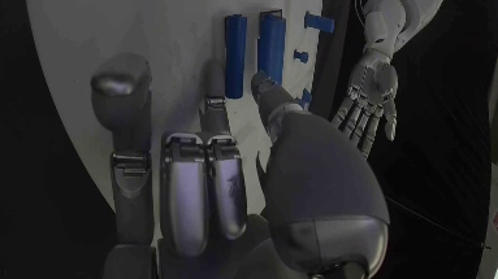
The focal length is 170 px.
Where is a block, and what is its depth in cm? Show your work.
Pixel: (272, 52)
Endpoints: (257, 46), (283, 48)
Span in the image = sqrt((283 - 257)^2 + (48 - 46)^2) = 26 px
Physical span: about 2.4 cm
Depth = focal length * physical span / span in the image = 170 * 2.4 / 26 = 15.7 cm
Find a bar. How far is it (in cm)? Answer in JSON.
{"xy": [237, 52], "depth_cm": 13.0}
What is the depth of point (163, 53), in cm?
10.3
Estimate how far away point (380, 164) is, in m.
0.727
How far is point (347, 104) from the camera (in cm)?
31.7
